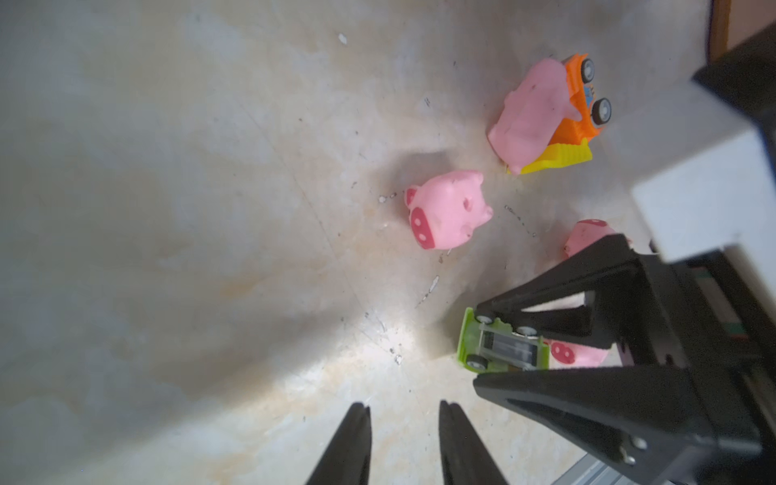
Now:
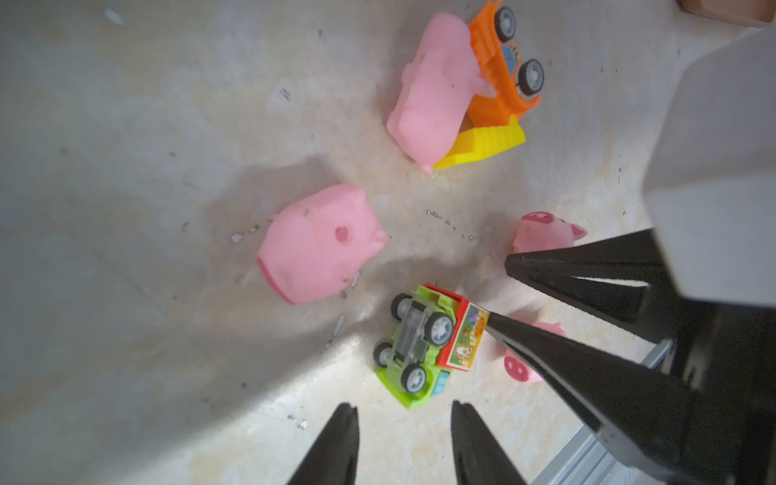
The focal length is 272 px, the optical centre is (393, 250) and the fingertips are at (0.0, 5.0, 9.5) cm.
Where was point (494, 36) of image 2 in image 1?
[579, 78]
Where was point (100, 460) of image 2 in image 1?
[274, 346]
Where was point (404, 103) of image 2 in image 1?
[514, 118]
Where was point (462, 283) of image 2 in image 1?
[523, 271]
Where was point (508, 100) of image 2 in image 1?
[583, 125]
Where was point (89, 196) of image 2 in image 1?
[307, 152]
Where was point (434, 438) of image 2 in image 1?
[486, 404]
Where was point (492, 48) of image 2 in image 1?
[576, 86]
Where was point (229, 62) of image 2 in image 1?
[398, 76]
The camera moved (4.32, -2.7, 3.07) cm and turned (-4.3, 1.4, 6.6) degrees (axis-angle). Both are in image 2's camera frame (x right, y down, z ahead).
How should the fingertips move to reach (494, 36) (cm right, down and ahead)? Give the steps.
Match in image 1: (579, 78)
Lens distortion: small
Corrected for the turn = (579, 78) rotated by (4.3, -1.4, -6.6) degrees = (556, 30)
Disparity in x = 556 - 494 = 62 px
Pixels from centre = 556 - 393 = 163 px
Depth = (focal length * move right - pixels from centre * move ahead) / disparity = (272 * 4.32 - 163 * 3.07) / 62 = (1175.04 - 500.41) / 62 = 674.63 / 62 = 10.9 cm
Right of the camera: about 4.1 cm
Down from the camera: about -8.0 cm
From the fingertips = (right, down, depth) - fingertips = (4.1, -8.0, 10.9) - (0.0, 5.0, 9.5) = (4.1, -13.0, 1.4) cm
Between the fingers? no
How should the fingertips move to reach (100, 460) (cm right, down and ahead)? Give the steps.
Match in image 1: (274, 346)
Lens distortion: small
Corrected for the turn = (274, 346) rotated by (4.3, -1.4, -6.6) degrees = (280, 338)
Disparity in x = 280 - 100 = 180 px
Pixels from centre = 280 - 393 = -113 px
Depth = (focal length * move right - pixels from centre * move ahead) / disparity = (272 * 4.32 - (-113) * 3.07) / 180 = (1175.04 - (-346.91)) / 180 = 1521.95 / 180 = 8.5 cm
Right of the camera: about -9.2 cm
Down from the camera: about 6.1 cm
From the fingertips = (right, down, depth) - fingertips = (-9.2, 6.1, 8.5) - (0.0, 5.0, 9.5) = (-9.2, 1.1, -1.0) cm
Between the fingers? no
